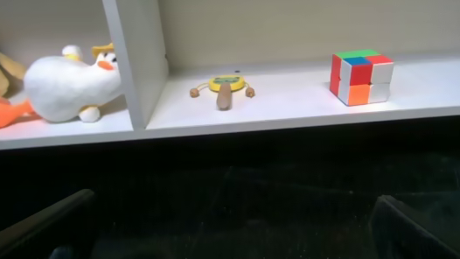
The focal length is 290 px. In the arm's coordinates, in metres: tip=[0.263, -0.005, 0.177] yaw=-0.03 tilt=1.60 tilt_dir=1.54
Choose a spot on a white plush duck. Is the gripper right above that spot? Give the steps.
White plush duck: pixel (72, 87)
Where the gripper would land: below the image
Gap right in the image ≈ -0.184 m
Gap up in the image ≈ 0.208 m
Image right, in the arm's axes = (cos(yaw), sin(yaw)) = (cos(-0.03), sin(-0.03)) = (1.000, -0.030)
Image up, in the arm's axes = (-sin(yaw), cos(yaw)) = (0.030, 1.000)
Move = gap right · image right + gap up · image up = -0.184 · (1.000, -0.030) + 0.208 · (0.030, 1.000) = (-0.178, 0.214) m
New position = tip + move = (0.263, -0.005) + (-0.178, 0.214) = (0.085, 0.209) m
Distance to move = √((-0.178)² + 0.214²) = 0.278 m
Lined up (within 0.02 m)? 0.278 ≥ 0.02, so no
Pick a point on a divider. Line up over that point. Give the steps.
Divider: pixel (128, 37)
Where the gripper would land: below the image
Gap right in the image ≈ -0.110 m
Gap up in the image ≈ 0.210 m
Image right, in the arm's axes = (cos(yaw), sin(yaw)) = (cos(-0.03), sin(-0.03)) = (1.000, -0.030)
Image up, in the arm's axes = (-sin(yaw), cos(yaw)) = (0.030, 1.000)
Move = gap right · image right + gap up · image up = -0.110 · (1.000, -0.030) + 0.210 · (0.030, 1.000) = (-0.104, 0.213) m
New position = tip + move = (0.263, -0.005) + (-0.104, 0.213) = (0.159, 0.208) m
Distance to move = √((-0.104)² + 0.213²) = 0.237 m
Lined up to begin with (within 0.02 m)? 0.237 ≥ 0.02, so no
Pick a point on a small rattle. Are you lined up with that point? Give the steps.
Small rattle: pixel (223, 88)
Where the gripper would land: below the image
Gap right in the image ≈ -0.029 m
Gap up in the image ≈ 0.282 m
Image right, in the arm's axes = (cos(yaw), sin(yaw)) = (cos(-0.03), sin(-0.03)) = (1.000, -0.030)
Image up, in the arm's axes = (-sin(yaw), cos(yaw)) = (0.030, 1.000)
Move = gap right · image right + gap up · image up = -0.029 · (1.000, -0.030) + 0.282 · (0.030, 1.000) = (-0.021, 0.283) m
New position = tip + move = (0.263, -0.005) + (-0.021, 0.283) = (0.242, 0.278) m
Distance to move = √((-0.021)² + 0.283²) = 0.284 m
Lined up (within 0.02 m)? 0.284 ≥ 0.02, so no
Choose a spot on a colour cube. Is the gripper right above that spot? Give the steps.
Colour cube: pixel (359, 78)
Where the gripper would land: below the image
Gap right in the image ≈ 0.130 m
Gap up in the image ≈ 0.229 m
Image right, in the arm's axes = (cos(yaw), sin(yaw)) = (cos(-0.03), sin(-0.03)) = (1.000, -0.030)
Image up, in the arm's axes = (-sin(yaw), cos(yaw)) = (0.030, 1.000)
Move = gap right · image right + gap up · image up = 0.130 · (1.000, -0.030) + 0.229 · (0.030, 1.000) = (0.137, 0.225) m
New position = tip + move = (0.263, -0.005) + (0.137, 0.225) = (0.400, 0.220) m
Distance to move = √(0.137² + 0.225²) = 0.263 m
Lined up (within 0.02 m)? 0.263 ≥ 0.02, so no
